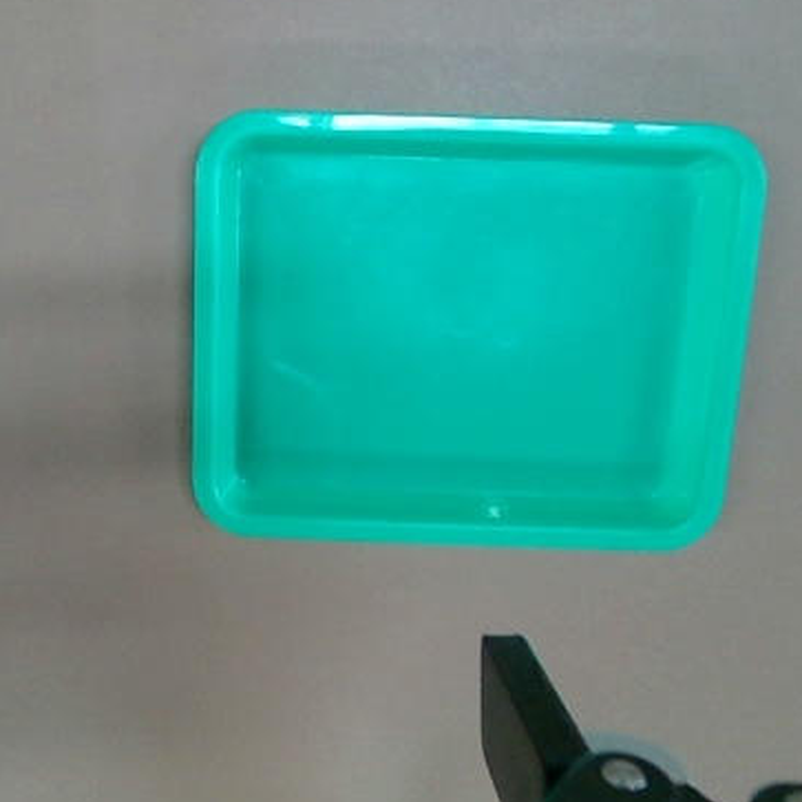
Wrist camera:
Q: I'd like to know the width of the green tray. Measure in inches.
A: 13.1 inches
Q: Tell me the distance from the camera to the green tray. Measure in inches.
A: 21.2 inches
